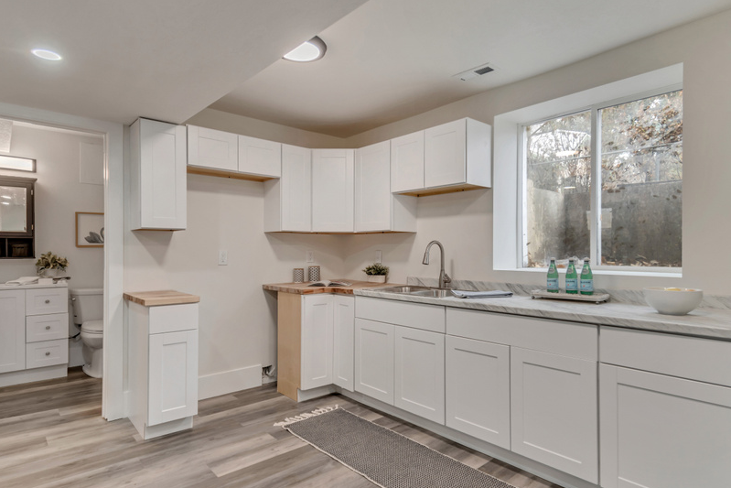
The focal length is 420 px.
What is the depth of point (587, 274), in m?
2.557
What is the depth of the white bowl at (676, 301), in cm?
189.3
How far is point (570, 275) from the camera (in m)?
2.629
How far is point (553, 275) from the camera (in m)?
2.678
